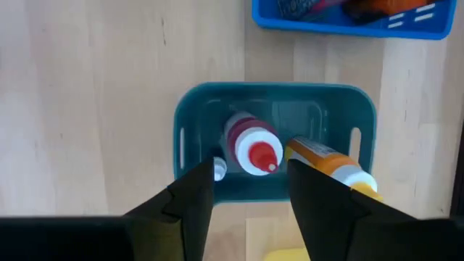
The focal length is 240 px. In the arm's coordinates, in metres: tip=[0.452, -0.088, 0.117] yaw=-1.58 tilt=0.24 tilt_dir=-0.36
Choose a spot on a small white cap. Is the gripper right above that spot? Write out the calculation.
Small white cap: pixel (220, 162)
Going straight down, the gripper lands at: (246, 155)
Offset right in the picture ≈ -0.013 m
Offset up in the picture ≈ -0.023 m
Picture right, in the arm's axes = (cos(yaw), sin(yaw)) = (cos(-1.58), sin(-1.58)) = (-0.009, -1.000)
Picture up, in the arm's axes = (-sin(yaw), cos(yaw)) = (1.000, -0.009)
Move = offset right × picture right + offset up × picture up = -0.013 × (-0.009, -1.000) + (-0.023) × (1.000, -0.009) = (-0.023, 0.013) m
Target = tip + move = (0.452, -0.088) + (-0.023, 0.013) = (0.429, -0.075) m
Distance to move = √((-0.023)² + 0.013²) = 0.026 m
Lined up (within 0.02 m)? 0.026 ≥ 0.02, so no
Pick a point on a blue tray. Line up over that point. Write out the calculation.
Blue tray: pixel (423, 22)
Going straight down, the gripper lands at: (246, 155)
Offset right in the picture ≈ 0.154 m
Offset up in the picture ≈ 0.094 m
Picture right, in the arm's axes = (cos(yaw), sin(yaw)) = (cos(-1.58), sin(-1.58)) = (-0.009, -1.000)
Picture up, in the arm's axes = (-sin(yaw), cos(yaw)) = (1.000, -0.009)
Move = offset right × picture right + offset up × picture up = 0.154 × (-0.009, -1.000) + 0.094 × (1.000, -0.009) = (0.093, -0.155) m
Target = tip + move = (0.452, -0.088) + (0.093, -0.155) = (0.545, -0.243) m
Distance to move = √(0.093² + (-0.155)²) = 0.181 m
Lined up to begin with (within 0.02 m)? 0.181 ≥ 0.02, so no
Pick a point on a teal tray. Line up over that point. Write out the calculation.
Teal tray: pixel (315, 111)
Going straight down, the gripper lands at: (246, 155)
Offset right in the picture ≈ 0.084 m
Offset up in the picture ≈ 0.019 m
Picture right, in the arm's axes = (cos(yaw), sin(yaw)) = (cos(-1.58), sin(-1.58)) = (-0.009, -1.000)
Picture up, in the arm's axes = (-sin(yaw), cos(yaw)) = (1.000, -0.009)
Move = offset right × picture right + offset up × picture up = 0.084 × (-0.009, -1.000) + 0.019 × (1.000, -0.009) = (0.018, -0.084) m
Target = tip + move = (0.452, -0.088) + (0.018, -0.084) = (0.470, -0.172) m
Distance to move = √(0.018² + (-0.084)²) = 0.086 m
Lined up to begin with (within 0.02 m)? 0.086 ≥ 0.02, so no
